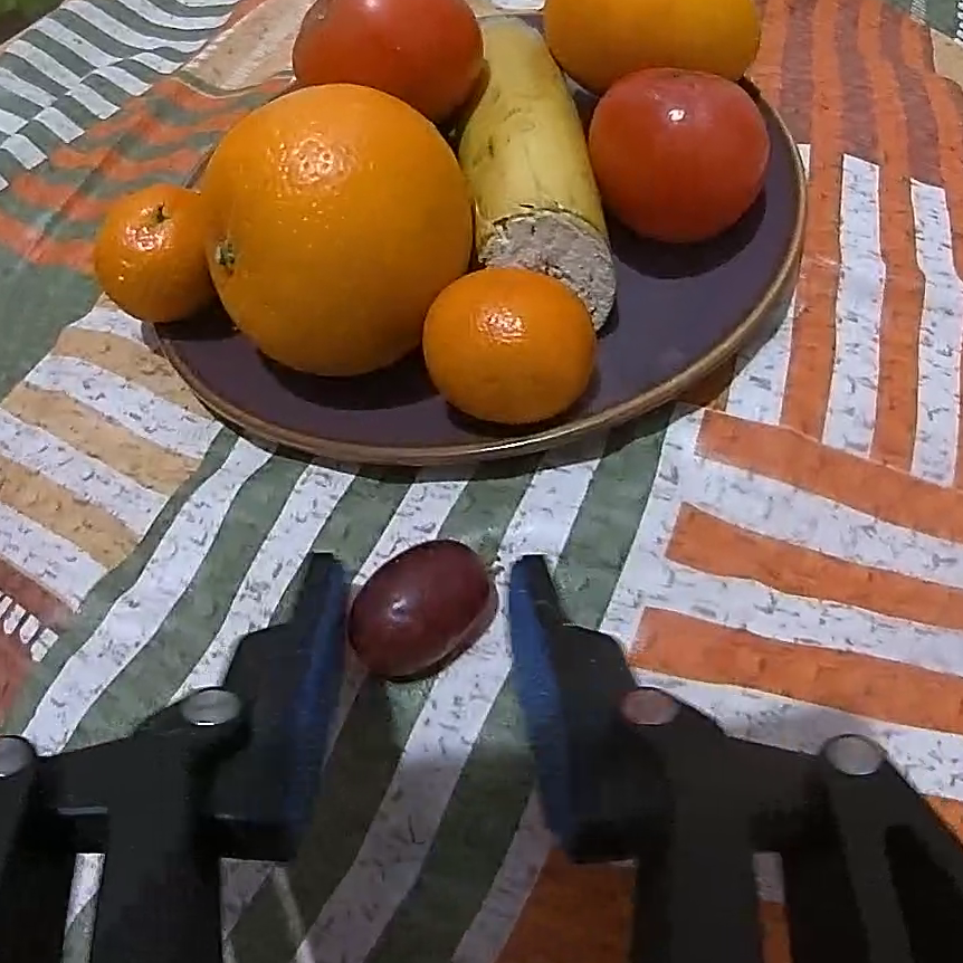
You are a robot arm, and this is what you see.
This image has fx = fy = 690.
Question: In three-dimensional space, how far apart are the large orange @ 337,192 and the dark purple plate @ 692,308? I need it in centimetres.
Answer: 8

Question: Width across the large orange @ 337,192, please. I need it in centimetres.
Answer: 6

